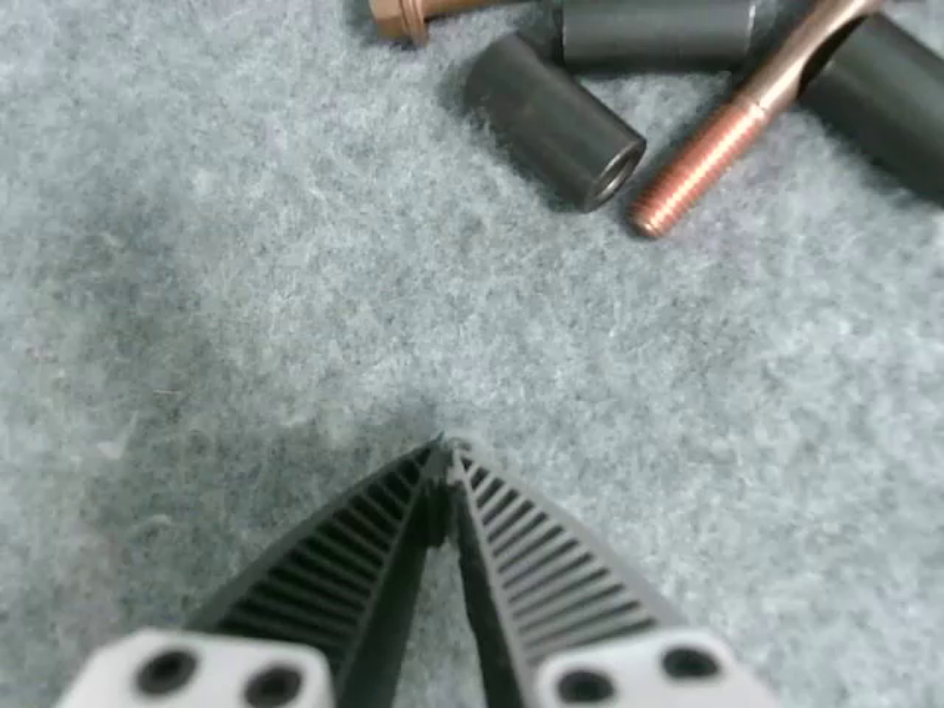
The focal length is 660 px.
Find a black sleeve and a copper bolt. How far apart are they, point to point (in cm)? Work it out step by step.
Black sleeve: pixel (553, 123), depth ≈ 12.4 cm
Copper bolt: pixel (744, 120), depth ≈ 12.0 cm
Difference across the image ≈ 3.4 cm
Depth difference = 12.4 − 12.0 = 0.4 cm
Straight-line distance = √(difference across the image² + depth difference²) = √(3.4² + 0.4²) = 3.4 cm
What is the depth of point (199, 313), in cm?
14.9
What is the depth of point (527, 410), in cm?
13.3
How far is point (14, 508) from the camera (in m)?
0.154
